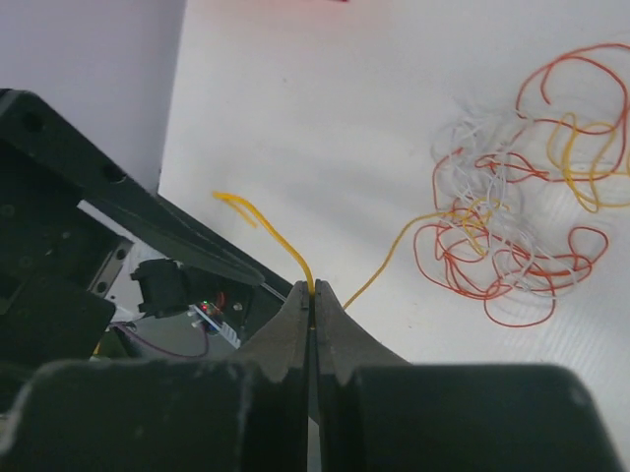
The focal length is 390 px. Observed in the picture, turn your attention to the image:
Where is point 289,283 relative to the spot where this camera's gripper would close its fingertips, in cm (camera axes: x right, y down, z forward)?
(-3.8, 4.5, 41.9)

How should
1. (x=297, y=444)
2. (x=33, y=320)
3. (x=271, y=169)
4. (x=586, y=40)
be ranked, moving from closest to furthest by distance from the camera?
(x=297, y=444) < (x=33, y=320) < (x=586, y=40) < (x=271, y=169)

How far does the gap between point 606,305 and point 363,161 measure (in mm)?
283

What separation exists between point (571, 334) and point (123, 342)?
914 millimetres

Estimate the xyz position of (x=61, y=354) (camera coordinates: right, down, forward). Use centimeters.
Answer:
(-11.9, 5.3, 17.8)

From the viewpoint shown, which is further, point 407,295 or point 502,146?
point 407,295

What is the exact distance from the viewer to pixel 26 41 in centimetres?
60.2

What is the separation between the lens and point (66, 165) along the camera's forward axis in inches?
6.07

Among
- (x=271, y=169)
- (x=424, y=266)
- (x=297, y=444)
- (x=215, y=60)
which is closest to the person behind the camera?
(x=297, y=444)

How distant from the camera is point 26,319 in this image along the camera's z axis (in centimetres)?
16.4

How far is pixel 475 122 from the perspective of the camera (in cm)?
38.1

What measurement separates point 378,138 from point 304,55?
16.8 cm

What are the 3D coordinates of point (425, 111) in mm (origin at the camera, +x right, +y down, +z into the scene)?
(118, -140, 414)

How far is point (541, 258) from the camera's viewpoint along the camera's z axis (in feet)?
1.157

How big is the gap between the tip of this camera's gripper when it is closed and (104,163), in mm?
104

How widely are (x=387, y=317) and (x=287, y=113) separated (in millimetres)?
310

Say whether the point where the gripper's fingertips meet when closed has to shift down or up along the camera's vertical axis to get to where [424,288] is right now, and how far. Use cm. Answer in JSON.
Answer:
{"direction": "down", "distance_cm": 3.6}

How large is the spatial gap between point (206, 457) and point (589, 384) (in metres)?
0.414

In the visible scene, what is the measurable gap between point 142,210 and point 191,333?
2.067 ft

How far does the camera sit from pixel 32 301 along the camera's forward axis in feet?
0.545

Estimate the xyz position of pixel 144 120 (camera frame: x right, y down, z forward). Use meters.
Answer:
(-0.354, -0.248, 0.784)

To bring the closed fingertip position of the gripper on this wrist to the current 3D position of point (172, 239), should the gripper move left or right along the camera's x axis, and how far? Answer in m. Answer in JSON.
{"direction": "left", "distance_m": 0.063}

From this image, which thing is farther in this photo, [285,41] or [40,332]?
[285,41]

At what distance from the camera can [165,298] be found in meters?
0.562

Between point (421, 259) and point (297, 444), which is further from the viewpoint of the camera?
point (421, 259)

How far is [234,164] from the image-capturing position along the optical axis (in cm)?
62.5

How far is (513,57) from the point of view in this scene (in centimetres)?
35.6
